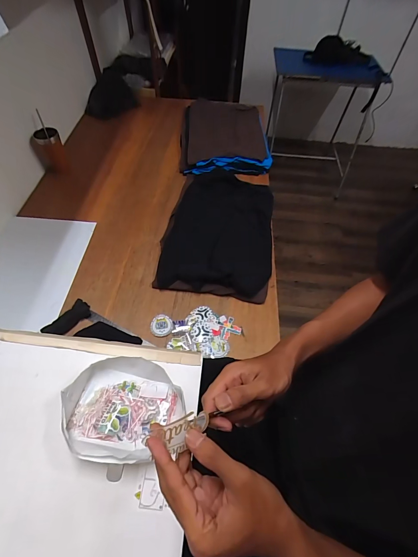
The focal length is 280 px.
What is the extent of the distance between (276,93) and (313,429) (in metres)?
2.462

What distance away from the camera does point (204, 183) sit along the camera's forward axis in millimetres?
1084

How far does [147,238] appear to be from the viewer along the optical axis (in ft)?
3.112

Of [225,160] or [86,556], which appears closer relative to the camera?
[86,556]

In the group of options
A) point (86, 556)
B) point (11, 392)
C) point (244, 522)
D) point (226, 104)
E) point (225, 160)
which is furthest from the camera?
point (226, 104)

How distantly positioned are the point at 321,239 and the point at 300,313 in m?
0.626

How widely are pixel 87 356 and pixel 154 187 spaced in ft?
2.424

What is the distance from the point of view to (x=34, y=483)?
0.443 meters

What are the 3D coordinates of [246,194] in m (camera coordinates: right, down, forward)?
(0.145, -0.321, 1.088)

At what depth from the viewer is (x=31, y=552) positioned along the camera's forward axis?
0.403m

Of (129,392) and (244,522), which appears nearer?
(244,522)

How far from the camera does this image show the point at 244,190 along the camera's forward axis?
3.586 ft

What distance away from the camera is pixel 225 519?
0.811ft

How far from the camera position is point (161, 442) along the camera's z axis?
268 millimetres

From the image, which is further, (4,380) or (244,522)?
(4,380)

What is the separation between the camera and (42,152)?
3.449 ft

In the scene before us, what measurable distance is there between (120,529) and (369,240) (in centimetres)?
203.1

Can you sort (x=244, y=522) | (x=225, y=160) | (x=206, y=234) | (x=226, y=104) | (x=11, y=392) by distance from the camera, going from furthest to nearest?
(x=226, y=104) > (x=225, y=160) > (x=206, y=234) > (x=11, y=392) > (x=244, y=522)

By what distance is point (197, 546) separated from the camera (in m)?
0.235

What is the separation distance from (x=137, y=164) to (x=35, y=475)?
109.4 cm

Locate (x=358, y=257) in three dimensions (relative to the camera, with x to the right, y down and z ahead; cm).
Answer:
(99.9, -13.7, 189.2)

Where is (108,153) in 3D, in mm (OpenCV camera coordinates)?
(-410, -513, 1161)

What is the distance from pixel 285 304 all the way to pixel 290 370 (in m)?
1.441
